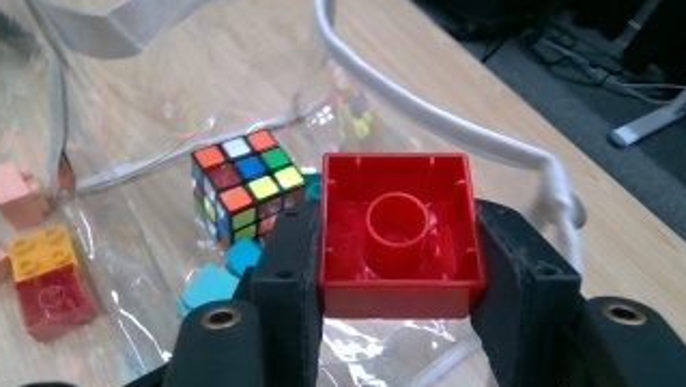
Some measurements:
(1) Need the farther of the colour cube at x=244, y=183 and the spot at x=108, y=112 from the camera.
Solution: The spot at x=108, y=112.
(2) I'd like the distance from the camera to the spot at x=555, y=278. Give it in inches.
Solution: 2.6in.
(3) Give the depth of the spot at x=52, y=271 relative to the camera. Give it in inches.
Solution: 10.8in.
